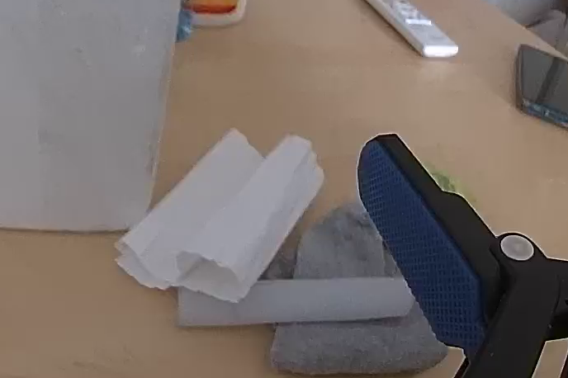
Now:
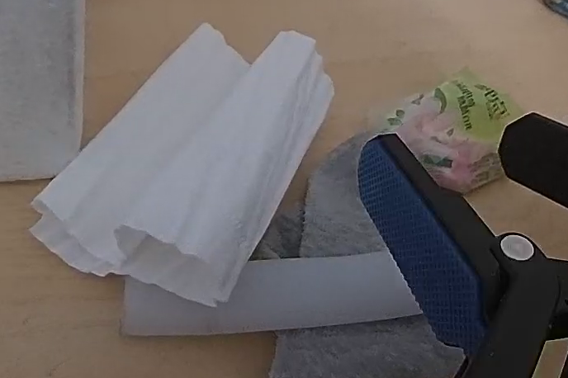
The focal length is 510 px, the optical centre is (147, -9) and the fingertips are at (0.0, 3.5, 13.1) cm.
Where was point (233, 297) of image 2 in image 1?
[248, 298]
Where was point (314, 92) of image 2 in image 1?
[309, 177]
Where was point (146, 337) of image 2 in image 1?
[192, 327]
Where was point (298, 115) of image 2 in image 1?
[297, 191]
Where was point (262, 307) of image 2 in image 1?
[267, 308]
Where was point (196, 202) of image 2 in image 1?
[228, 237]
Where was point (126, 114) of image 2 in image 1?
[179, 189]
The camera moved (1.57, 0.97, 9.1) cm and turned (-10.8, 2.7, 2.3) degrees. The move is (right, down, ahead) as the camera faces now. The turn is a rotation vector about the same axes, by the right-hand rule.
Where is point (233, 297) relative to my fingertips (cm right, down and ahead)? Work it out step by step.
Match in image 1: (248, 298)
Lens distortion: too large to triangulate
Depth ≈ 12.1 cm
Right of the camera ≈ 2.4 cm
Down from the camera ≈ 8.5 cm
Offset = (right, down, depth) - fingertips = (2.4, 8.5, 12.1) - (0.0, 3.5, 13.1) = (2.4, 5.0, -1.0) cm
Is that point where the fingertips would close? no
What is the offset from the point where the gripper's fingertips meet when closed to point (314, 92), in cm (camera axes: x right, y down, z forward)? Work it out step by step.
Match in image 1: (309, 177)
Lens distortion: too large to triangulate
Depth ≈ 18.7 cm
Right of the camera ≈ 6.4 cm
Down from the camera ≈ 3.9 cm
Offset = (right, down, depth) - fingertips = (6.4, 3.9, 18.7) - (0.0, 3.5, 13.1) = (6.4, 0.4, 5.6) cm
Is that point where the fingertips would close? no
